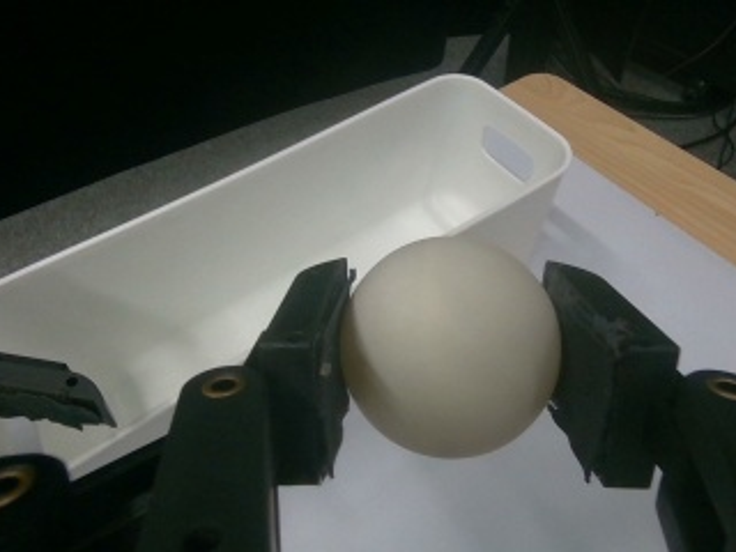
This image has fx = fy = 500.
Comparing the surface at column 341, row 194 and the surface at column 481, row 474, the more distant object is the surface at column 341, row 194.
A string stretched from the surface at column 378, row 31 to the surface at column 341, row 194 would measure one hundred twelve centimetres.
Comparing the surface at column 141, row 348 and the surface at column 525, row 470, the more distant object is the surface at column 141, row 348.
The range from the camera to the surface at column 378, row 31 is one hundred twenty-six centimetres.
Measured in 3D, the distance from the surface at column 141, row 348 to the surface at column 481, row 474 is twenty centimetres.
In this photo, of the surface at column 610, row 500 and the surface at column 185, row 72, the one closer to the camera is the surface at column 610, row 500.
